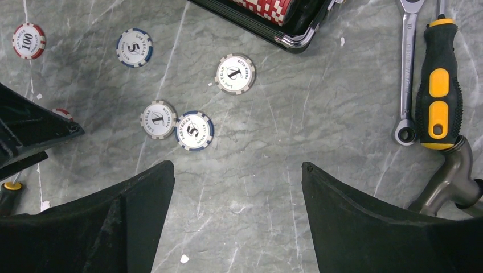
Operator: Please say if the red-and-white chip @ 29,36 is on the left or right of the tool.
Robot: left
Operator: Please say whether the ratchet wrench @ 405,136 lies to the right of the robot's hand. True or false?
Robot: true
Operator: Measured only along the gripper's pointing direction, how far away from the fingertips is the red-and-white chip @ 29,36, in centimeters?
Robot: 18.0 cm
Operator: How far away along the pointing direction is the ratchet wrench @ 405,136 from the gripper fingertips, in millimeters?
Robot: 57 mm
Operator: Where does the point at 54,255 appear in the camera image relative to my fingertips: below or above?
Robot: below
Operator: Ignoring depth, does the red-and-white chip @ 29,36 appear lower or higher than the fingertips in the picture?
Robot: higher
